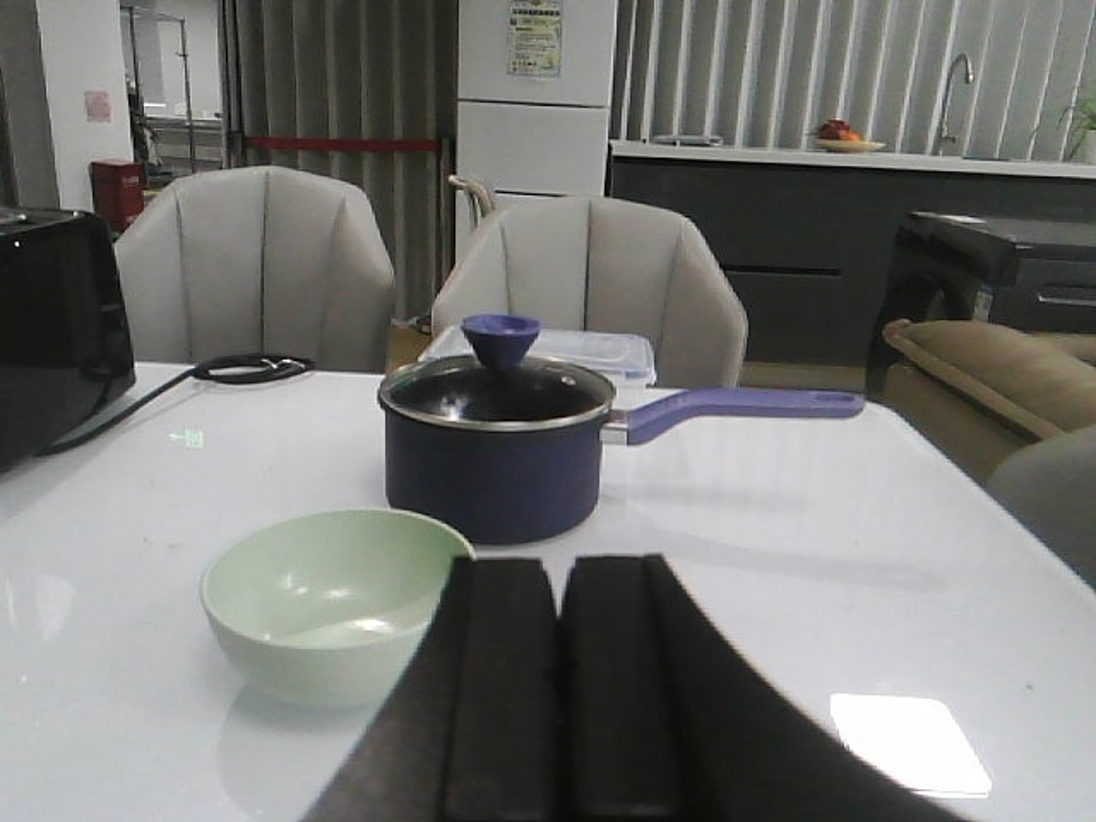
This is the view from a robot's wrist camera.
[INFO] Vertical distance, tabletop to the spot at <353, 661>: 48 millimetres
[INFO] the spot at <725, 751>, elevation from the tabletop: 231 millimetres
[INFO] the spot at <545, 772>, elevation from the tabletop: 228 millimetres
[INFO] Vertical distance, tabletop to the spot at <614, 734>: 227 millimetres
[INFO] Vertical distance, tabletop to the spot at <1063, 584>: 0 millimetres
